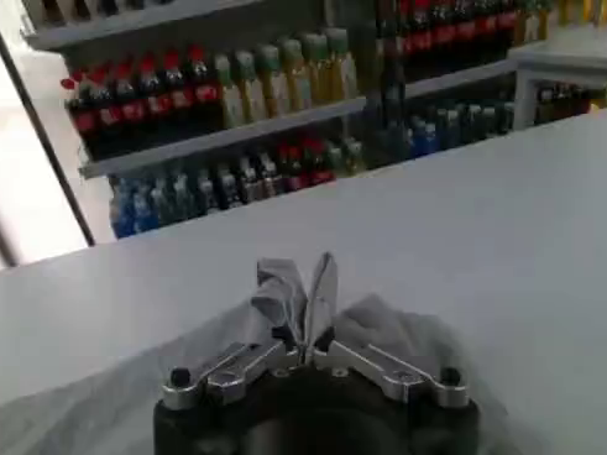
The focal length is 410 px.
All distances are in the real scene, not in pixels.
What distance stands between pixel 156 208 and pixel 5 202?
1.032 m

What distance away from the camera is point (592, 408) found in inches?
8.74

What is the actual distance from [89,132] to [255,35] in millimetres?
687

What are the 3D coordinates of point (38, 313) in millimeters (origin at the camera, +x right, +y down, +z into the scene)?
(-265, 86, 389)

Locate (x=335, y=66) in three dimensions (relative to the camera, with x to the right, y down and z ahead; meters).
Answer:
(0.095, -0.487, 1.245)

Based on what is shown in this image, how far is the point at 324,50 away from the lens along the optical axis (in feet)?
4.018

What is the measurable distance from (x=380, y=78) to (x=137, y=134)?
0.726 metres

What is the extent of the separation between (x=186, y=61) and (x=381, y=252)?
3.319 ft

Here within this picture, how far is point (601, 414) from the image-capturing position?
8.61 inches

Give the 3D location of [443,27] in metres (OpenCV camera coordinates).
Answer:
(0.428, -0.615, 1.286)

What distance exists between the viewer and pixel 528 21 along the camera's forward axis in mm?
1337

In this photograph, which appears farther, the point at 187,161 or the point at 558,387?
the point at 187,161

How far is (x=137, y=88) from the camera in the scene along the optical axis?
45.04 inches

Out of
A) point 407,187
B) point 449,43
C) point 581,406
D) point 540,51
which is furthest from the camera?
point 449,43

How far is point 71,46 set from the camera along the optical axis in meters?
1.320

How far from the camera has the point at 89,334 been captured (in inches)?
13.61

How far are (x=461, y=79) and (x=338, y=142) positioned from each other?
436mm

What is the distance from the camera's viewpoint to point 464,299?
0.311 meters

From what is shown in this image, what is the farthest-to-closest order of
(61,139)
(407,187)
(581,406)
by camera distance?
(61,139) → (407,187) → (581,406)

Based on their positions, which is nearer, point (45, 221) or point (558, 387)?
point (558, 387)

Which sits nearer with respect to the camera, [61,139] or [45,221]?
[61,139]

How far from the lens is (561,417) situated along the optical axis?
220 mm

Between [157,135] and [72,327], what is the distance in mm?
943
